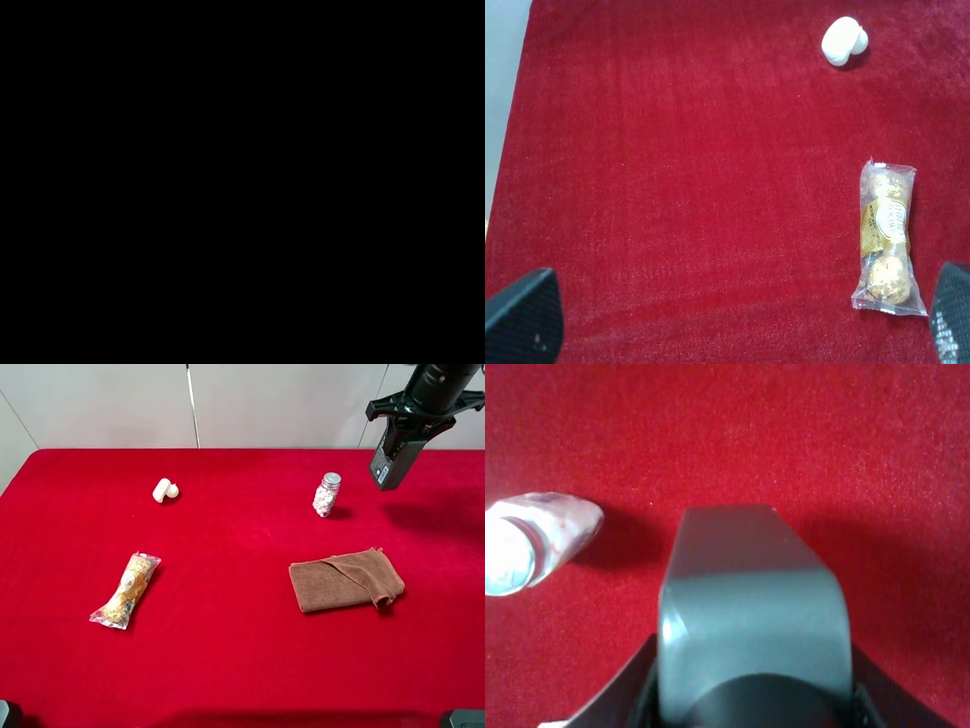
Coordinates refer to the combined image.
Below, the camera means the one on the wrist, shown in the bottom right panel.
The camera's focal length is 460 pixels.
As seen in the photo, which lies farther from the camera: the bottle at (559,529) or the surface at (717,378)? The surface at (717,378)
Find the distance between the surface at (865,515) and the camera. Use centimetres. Around 26.7 cm
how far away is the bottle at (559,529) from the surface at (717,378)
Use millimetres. Around 116 mm
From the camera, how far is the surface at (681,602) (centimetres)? Around 8.7 cm
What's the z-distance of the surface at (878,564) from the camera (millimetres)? Around 273 mm
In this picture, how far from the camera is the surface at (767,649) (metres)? Around 0.085 m
